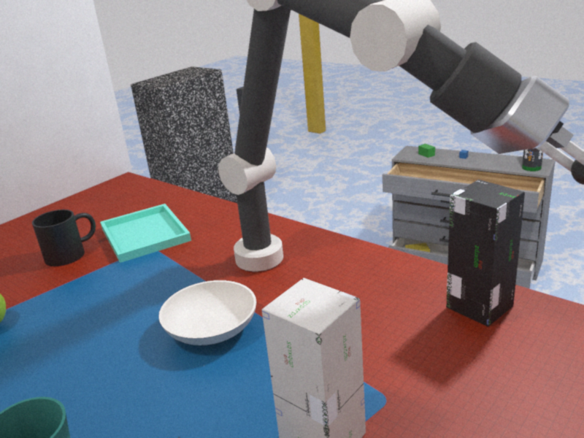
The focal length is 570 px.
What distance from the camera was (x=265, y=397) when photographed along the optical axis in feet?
2.400

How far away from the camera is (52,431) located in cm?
62.4

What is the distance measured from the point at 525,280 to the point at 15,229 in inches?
66.26

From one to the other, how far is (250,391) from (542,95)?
491 millimetres

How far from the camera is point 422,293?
0.904m

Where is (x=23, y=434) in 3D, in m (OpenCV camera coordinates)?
(-0.288, 0.232, 0.616)

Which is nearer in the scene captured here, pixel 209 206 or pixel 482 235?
pixel 482 235

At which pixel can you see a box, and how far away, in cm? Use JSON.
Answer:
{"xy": [483, 250], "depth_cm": 77.4}

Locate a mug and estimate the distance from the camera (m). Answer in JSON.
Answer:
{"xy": [61, 236], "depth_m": 1.069}

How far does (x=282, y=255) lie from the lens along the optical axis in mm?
1028

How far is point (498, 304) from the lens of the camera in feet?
2.681

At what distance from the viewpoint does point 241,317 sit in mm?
875

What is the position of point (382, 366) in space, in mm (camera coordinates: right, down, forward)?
(121, 196, 765)

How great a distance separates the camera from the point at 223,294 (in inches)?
36.12

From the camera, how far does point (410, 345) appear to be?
2.613ft

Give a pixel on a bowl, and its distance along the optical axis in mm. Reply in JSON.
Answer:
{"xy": [208, 312], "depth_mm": 904}

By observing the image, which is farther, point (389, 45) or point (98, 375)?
point (98, 375)

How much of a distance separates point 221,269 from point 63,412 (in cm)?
46.4

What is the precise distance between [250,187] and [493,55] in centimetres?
46.6

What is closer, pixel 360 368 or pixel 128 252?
pixel 360 368
